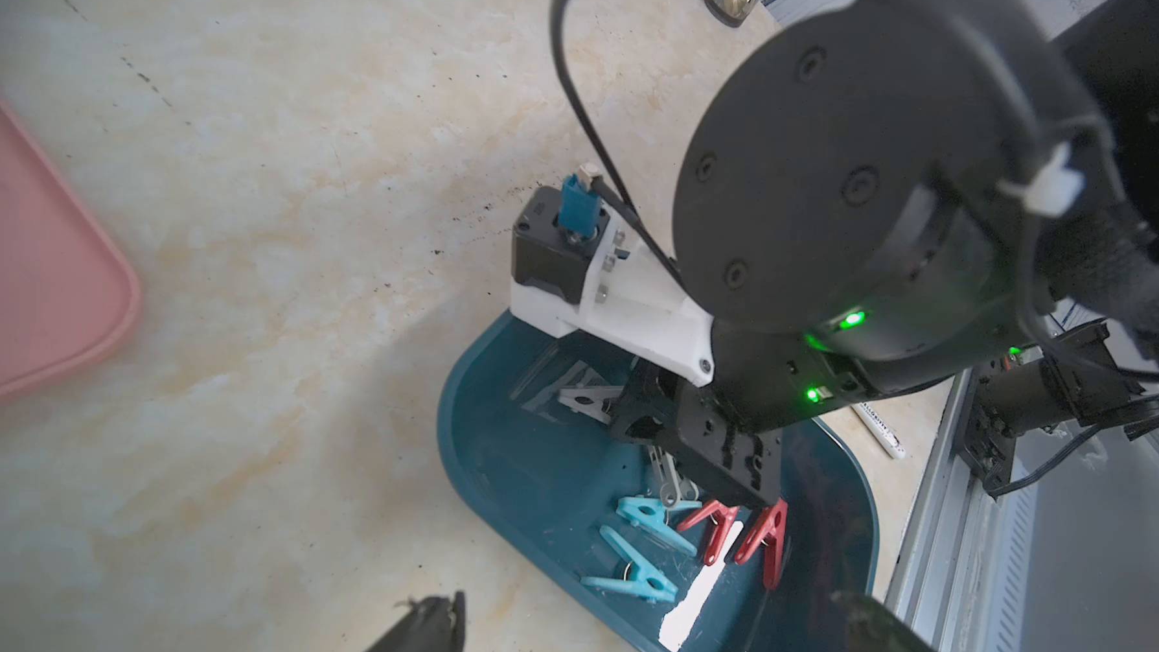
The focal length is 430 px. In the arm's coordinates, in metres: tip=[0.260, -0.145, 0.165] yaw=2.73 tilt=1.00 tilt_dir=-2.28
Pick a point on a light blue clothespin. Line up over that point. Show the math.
Light blue clothespin: pixel (644, 583)
Going straight down, the gripper lands at: (507, 599)
Offset right in the image: about 0.071 m
Offset up in the image: about 0.007 m
Image right, in the arm's axes = (cos(yaw), sin(yaw)) = (cos(2.73), sin(2.73)) = (-0.916, 0.400)
Image up, in the arm's axes = (-sin(yaw), cos(yaw)) = (-0.400, -0.916)
Move = offset right * image right + offset up * image up = 0.071 * (-0.916, 0.400) + 0.007 * (-0.400, -0.916) = (-0.068, 0.022) m
Goal = tip + move = (0.260, -0.145) + (-0.068, 0.022) = (0.192, -0.123) m
Length of the move = sqrt((-0.068)^2 + 0.022^2) = 0.071 m
Lined up before moving (within 0.02 m)? 0.071 >= 0.02, so no
